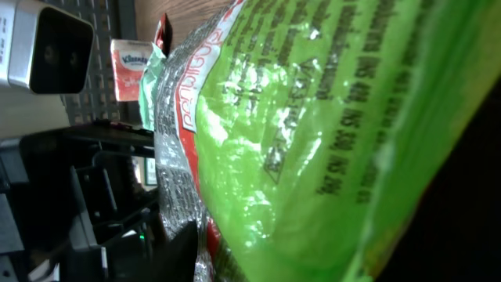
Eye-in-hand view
Q: Work out where to send the fingers, relative to themselves, to reach the pale green packet at (x=326, y=90). (in mm) Digits only. Positive means right and up and forward.
A: [16, 59, -20]
